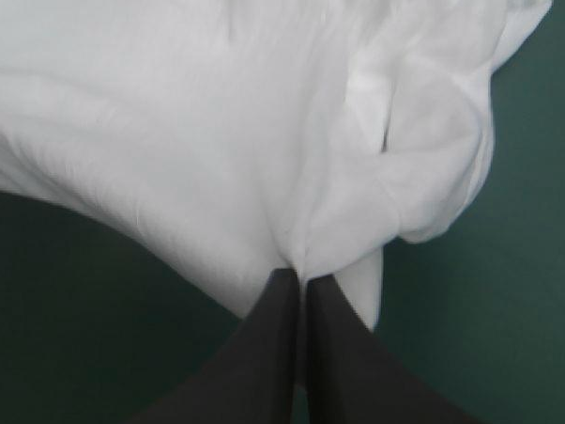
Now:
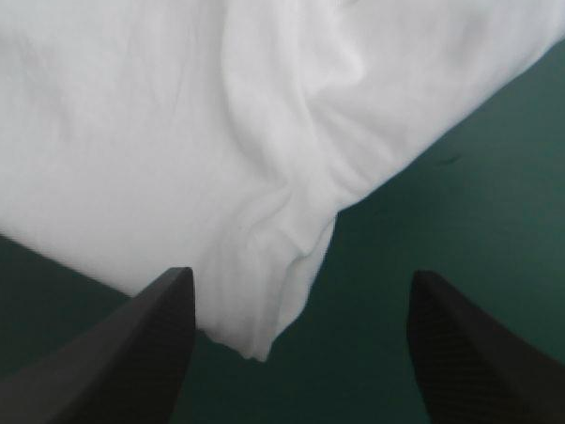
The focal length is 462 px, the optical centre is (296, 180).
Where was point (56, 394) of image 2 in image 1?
on the gripper
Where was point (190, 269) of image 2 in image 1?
on the gripper
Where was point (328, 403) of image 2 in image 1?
out of view
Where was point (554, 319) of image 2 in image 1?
out of view
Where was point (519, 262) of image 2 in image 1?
out of view
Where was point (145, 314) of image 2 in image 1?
on the gripper
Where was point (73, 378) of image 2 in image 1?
on the gripper
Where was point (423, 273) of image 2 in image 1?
on the gripper
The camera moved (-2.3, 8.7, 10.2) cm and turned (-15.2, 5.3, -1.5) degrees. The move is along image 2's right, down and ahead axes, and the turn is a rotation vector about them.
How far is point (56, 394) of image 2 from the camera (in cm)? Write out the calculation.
In image 1: it moves with the camera, so can't triangulate
Depth ≈ 6.6 cm
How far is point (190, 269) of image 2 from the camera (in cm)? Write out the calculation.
In image 1: it moves with the camera, so can't triangulate
Depth ≈ 11.8 cm
